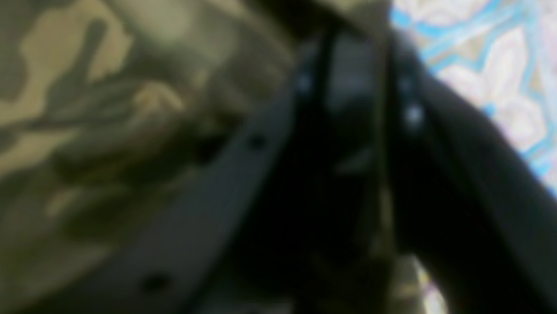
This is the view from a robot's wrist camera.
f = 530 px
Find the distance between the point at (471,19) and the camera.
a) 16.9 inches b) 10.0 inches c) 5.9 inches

b) 10.0 inches

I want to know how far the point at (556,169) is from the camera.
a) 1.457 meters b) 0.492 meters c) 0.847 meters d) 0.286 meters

d) 0.286 meters

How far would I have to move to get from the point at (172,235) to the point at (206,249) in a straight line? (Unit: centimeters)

0.6 centimeters

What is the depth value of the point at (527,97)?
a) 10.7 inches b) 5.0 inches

a) 10.7 inches

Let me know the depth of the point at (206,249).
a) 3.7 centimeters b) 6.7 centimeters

b) 6.7 centimeters

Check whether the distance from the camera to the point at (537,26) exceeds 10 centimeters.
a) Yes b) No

a) Yes

